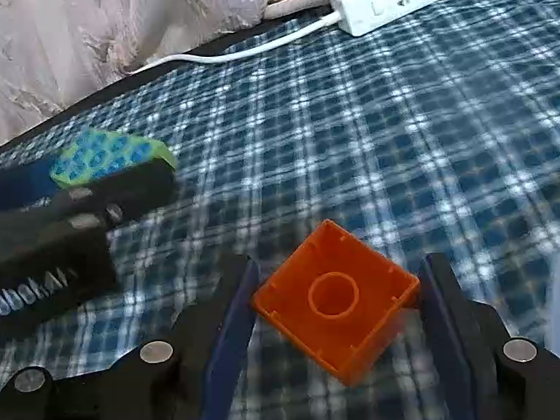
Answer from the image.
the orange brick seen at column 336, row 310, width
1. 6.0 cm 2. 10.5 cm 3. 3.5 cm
3
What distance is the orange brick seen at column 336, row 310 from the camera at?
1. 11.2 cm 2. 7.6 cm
1
